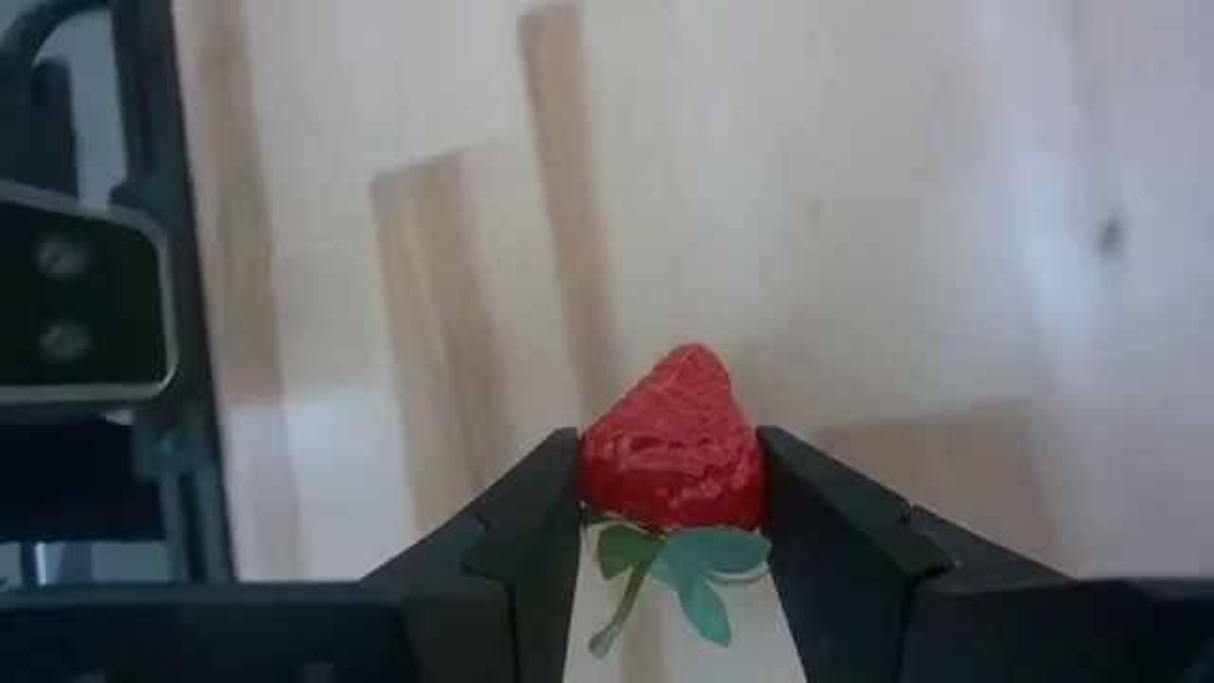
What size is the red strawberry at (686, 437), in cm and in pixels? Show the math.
Actual size ~ 2.7 cm
Edges: (581, 437), (754, 437)
Size in the image = 754 - 581 = 173 px
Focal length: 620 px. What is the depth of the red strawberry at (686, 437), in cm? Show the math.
Depth = focal length * actual size / size in the image = 620 * 2.7 / 173 = 9.7 cm
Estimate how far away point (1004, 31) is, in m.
0.110
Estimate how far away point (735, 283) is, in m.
0.122
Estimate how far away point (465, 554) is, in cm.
6.3
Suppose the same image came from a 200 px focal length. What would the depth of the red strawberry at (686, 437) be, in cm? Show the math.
Depth = focal length * actual size / size in the image = 200 * 2.7 / 173 = 3.1 cm
